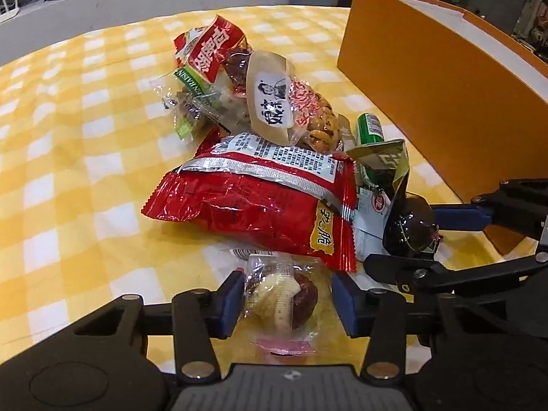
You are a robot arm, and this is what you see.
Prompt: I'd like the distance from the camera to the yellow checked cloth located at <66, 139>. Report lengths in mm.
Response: 220 millimetres

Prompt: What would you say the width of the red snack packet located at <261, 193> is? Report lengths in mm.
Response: 62 millimetres

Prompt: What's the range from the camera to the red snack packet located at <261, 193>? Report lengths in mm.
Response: 172 millimetres

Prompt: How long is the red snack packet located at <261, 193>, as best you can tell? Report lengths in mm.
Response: 112 millimetres

